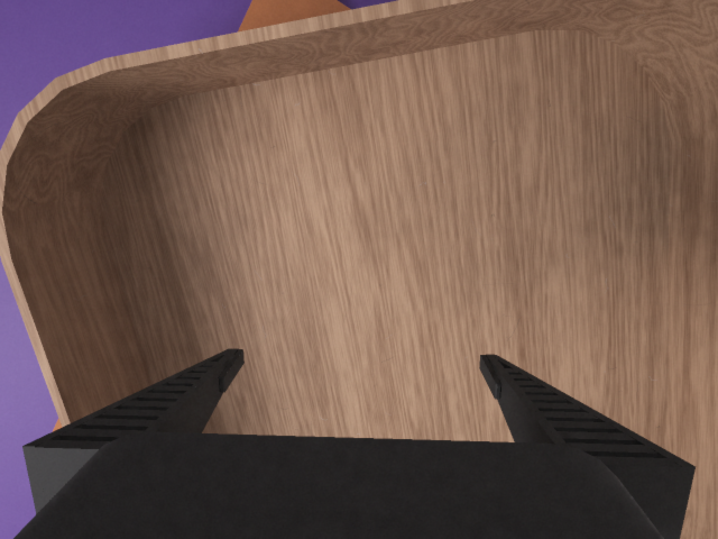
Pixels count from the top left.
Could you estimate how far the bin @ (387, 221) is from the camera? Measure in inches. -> The bin @ (387, 221) sits about 8.8 inches away.
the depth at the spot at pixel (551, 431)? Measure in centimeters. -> 10.8 centimeters or so.
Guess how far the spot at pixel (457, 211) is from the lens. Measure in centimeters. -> Its depth is about 21.9 centimeters.
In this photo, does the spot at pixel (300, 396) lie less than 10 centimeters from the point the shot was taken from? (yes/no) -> No.
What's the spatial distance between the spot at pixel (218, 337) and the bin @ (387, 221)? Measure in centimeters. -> I'd say 11.3 centimeters.
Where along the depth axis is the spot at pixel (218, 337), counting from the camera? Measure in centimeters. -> About 24.2 centimeters.
